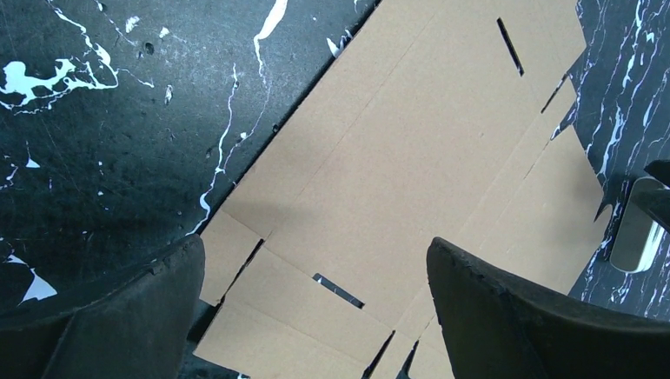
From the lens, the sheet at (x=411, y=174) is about 23.6 centimetres away.
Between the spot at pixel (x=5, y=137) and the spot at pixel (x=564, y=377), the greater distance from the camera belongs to the spot at pixel (x=5, y=137).
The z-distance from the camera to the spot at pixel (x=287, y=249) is 20.2 centimetres.
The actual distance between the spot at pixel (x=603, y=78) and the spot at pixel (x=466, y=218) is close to 18.7 centimetres.
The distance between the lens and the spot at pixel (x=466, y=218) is 27.5 centimetres.
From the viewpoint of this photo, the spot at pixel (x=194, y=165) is 16.6 centimetres away.
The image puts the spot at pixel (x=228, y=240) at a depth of 18.2 centimetres.
